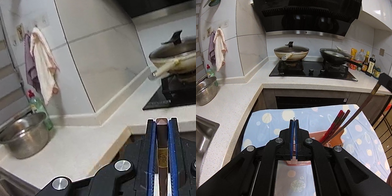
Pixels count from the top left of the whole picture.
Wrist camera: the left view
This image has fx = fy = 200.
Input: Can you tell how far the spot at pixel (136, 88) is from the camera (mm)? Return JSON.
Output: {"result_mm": 1081}
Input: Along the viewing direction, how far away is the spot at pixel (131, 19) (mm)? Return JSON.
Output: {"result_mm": 1113}
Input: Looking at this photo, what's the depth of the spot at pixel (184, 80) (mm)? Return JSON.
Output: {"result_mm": 838}
